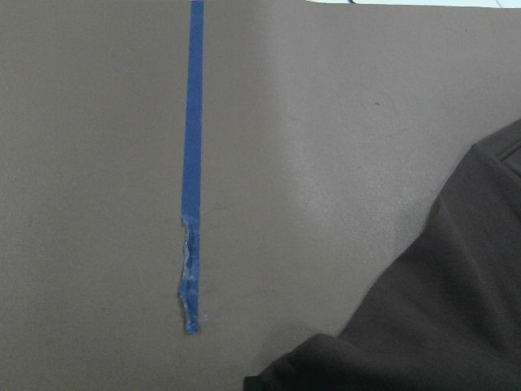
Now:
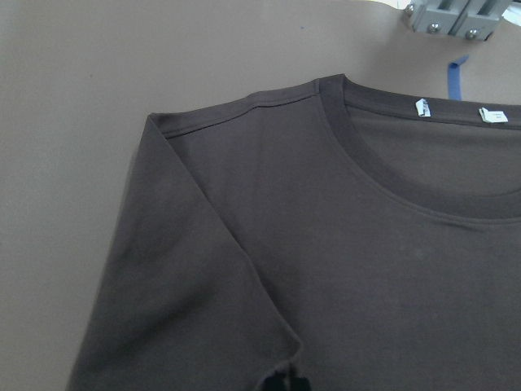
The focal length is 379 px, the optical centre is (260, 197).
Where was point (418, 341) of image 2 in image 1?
out of view
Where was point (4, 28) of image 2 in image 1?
[246, 63]
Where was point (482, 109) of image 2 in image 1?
out of view
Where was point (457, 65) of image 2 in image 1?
out of view
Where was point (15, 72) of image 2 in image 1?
[289, 106]
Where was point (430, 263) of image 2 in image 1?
out of view
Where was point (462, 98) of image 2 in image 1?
out of view
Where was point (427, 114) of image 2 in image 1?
out of view
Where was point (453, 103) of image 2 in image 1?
out of view
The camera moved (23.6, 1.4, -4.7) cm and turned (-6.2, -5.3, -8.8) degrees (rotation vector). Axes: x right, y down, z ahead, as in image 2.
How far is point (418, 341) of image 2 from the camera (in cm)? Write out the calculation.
Match in image 1: out of view, so can't triangulate
Depth ≈ 21.5 cm
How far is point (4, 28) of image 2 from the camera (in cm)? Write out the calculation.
Match in image 1: (246, 63)
Lens distortion: small
Without the rotation = (246, 63) rotated by (6.2, 5.3, 8.8) degrees = (306, 17)
Parallax in x = 306 − 4 = 302 px
Pixels from centre = 306 − 260 = 46 px
Depth = (focal length × move right − pixels from centre × move ahead) / parallax = (379 × 23.6 − 46 × (-4.7)) / 302 = (8944.4 − (-216.2)) / 302 = 9160.6 / 302 = 30.3 cm
